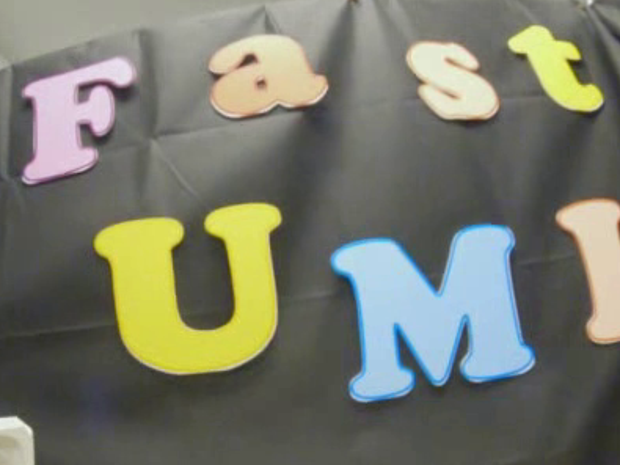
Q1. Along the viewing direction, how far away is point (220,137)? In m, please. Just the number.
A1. 1.07

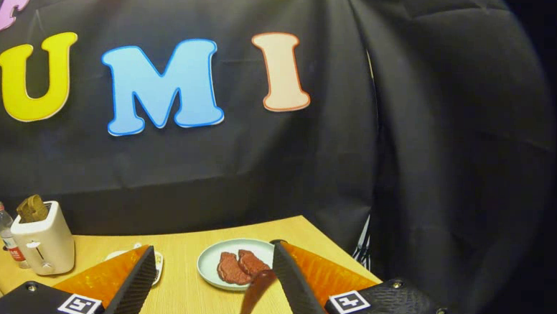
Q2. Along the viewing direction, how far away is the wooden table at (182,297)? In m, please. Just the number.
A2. 0.36

